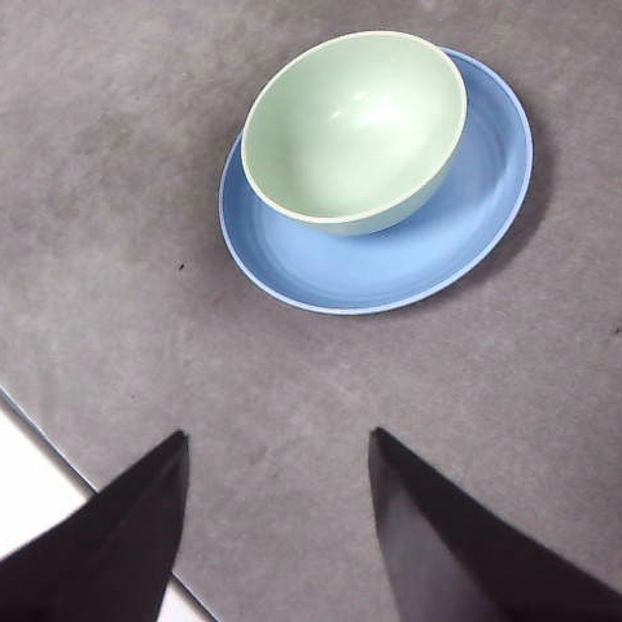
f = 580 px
Looking at the blue plate at (315, 271) and the green bowl at (353, 130), the one closer to the robot's fingers is the blue plate.
